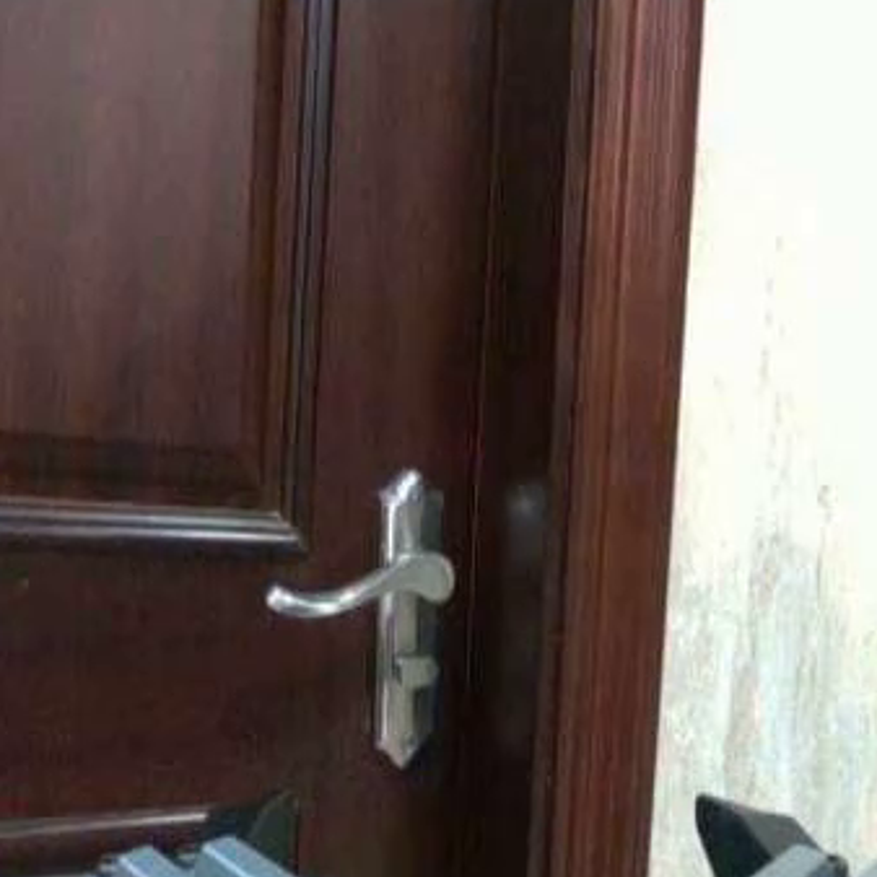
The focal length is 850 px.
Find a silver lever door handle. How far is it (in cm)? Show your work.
Position in the image: (424, 577)
Opposite edges: (265, 597), (453, 574)
Span in pixels = √((453 - 265)² + (597 - 574)²) = 189 px
True span ≈ 11.7 cm
Depth = focal length · true span / span in pixels = 850 · 11.7 / 189 = 52.6 cm
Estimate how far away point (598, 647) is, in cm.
49.6
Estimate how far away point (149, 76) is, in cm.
48.8
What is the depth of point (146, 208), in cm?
49.1
